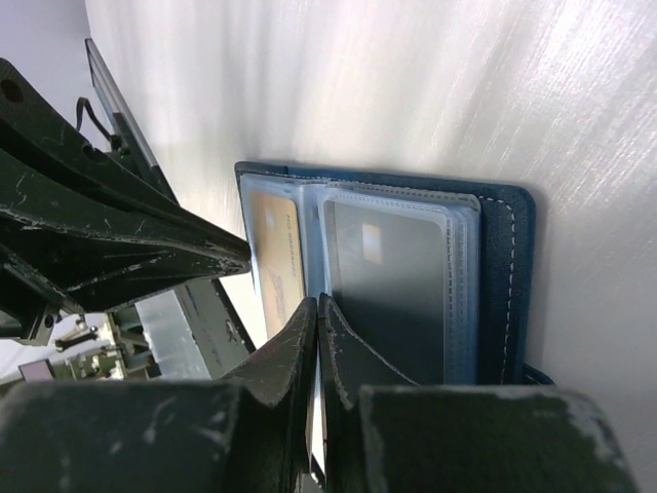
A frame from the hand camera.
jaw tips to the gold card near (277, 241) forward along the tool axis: 3 centimeters
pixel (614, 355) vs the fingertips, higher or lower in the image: lower
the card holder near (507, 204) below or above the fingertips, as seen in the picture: above
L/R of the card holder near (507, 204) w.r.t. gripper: right
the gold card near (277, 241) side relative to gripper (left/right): left
